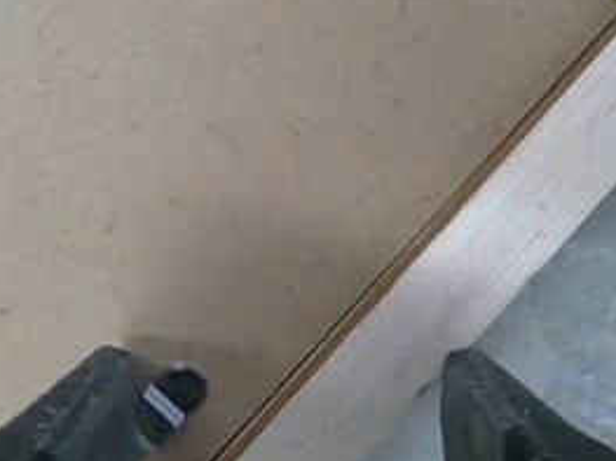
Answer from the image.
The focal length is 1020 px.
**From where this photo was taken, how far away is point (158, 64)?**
5.8 inches.

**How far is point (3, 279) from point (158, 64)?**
1.6 inches.

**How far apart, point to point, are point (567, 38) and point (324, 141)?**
1.5 inches.

